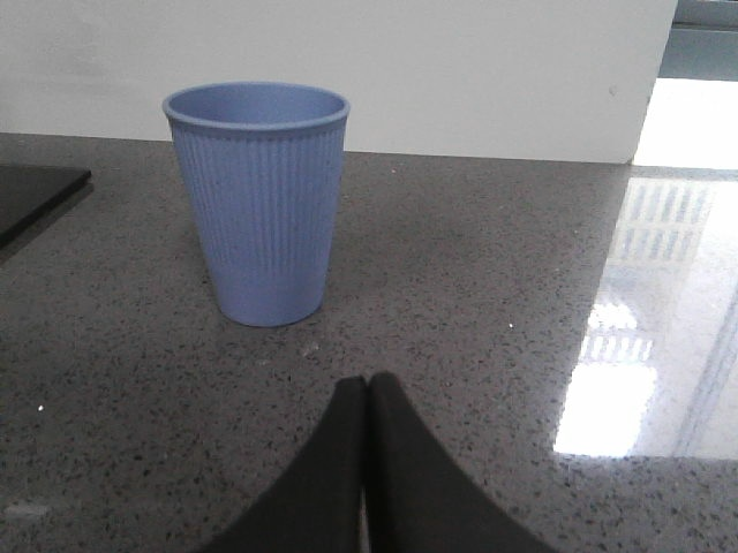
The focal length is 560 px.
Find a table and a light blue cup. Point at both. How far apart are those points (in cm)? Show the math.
Table: pixel (484, 334), depth ≈ 29.1 cm
Light blue cup: pixel (255, 202), depth ≈ 24.6 cm
Offset across the image ≈ 12.6 cm
Depth offset = 29.1 - 24.6 = 4.5 cm
Total distance = √(offset across the image² + depth offset²) = √(12.6² + 4.5²) = 13.4 cm
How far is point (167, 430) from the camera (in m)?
0.225
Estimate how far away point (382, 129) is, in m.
0.533
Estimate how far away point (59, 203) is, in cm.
41.3
